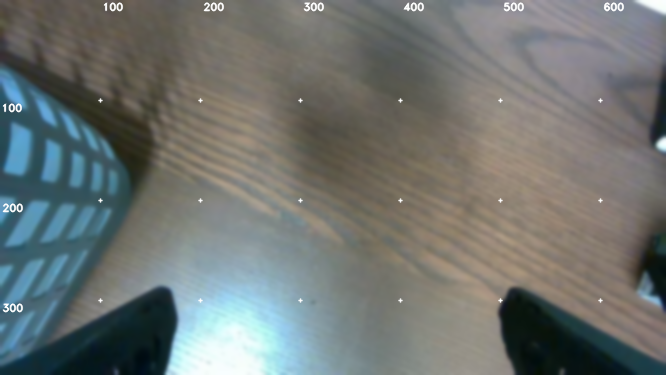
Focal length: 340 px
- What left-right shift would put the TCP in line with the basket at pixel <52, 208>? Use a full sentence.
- The lateral offset of the basket at pixel <52, 208> from the gripper fingertips is 15.0 centimetres to the left.
